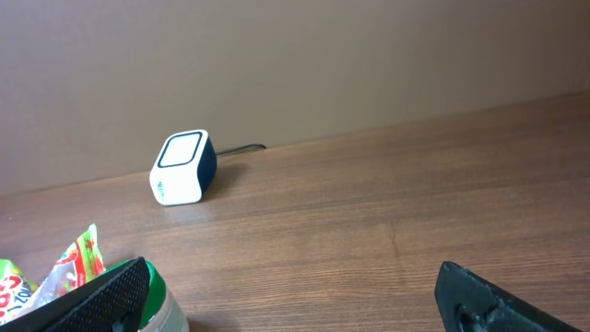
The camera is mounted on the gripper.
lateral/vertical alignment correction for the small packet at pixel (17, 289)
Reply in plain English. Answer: Needs 30.4 cm to the left and 18.9 cm down to point at the small packet at pixel (17, 289).
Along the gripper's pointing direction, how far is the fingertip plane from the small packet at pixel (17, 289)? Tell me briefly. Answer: 16.7 cm along the approach axis.
